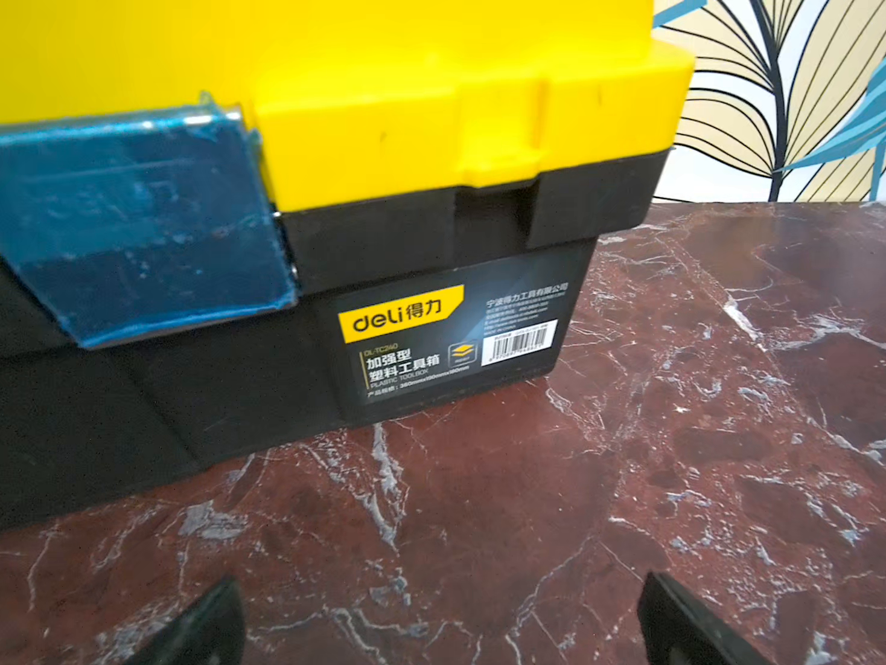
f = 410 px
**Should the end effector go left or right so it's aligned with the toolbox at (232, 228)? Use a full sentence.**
Compared with the jaws, the toolbox is off to the left.

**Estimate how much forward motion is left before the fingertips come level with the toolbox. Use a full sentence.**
The gripper's remaining advance to be level with the toolbox is 55mm.

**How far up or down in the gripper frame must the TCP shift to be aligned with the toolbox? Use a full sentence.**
Relative to where the jaws point in the wrist view, the toolbox is 68mm up.

